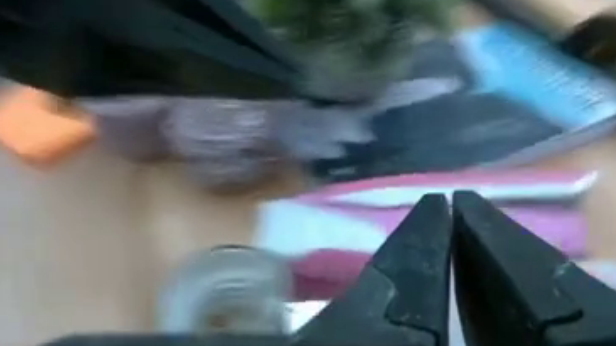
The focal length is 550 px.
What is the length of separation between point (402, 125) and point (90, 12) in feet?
0.741

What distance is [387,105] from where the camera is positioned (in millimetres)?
373

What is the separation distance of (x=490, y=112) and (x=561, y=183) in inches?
3.82

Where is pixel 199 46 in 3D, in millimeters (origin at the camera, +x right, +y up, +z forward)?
(-35, 42, 186)

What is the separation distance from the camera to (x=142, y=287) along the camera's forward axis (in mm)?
285

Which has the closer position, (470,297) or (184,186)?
(470,297)

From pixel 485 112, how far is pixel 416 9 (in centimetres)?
9.7

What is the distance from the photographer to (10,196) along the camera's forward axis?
346 mm

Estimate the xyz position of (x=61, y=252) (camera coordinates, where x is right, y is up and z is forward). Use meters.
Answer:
(-0.124, -0.040, 0.309)

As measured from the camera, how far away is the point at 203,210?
1.056 feet

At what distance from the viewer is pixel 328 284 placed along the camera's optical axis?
248 millimetres

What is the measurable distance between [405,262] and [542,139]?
0.285 m

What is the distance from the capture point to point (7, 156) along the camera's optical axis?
376 mm

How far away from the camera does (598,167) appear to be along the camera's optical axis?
318mm

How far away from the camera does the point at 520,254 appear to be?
0.244ft

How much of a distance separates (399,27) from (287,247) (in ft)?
0.454

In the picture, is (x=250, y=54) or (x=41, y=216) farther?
(x=41, y=216)

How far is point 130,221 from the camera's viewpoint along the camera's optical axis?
0.321 meters

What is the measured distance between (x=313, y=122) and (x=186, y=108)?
0.079m

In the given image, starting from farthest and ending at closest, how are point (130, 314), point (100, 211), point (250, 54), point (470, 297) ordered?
point (100, 211)
point (130, 314)
point (250, 54)
point (470, 297)

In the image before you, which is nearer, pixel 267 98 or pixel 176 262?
pixel 267 98

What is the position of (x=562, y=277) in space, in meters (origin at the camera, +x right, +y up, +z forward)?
(0.032, -0.013, 0.067)

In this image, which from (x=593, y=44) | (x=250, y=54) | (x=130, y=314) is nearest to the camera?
(x=250, y=54)
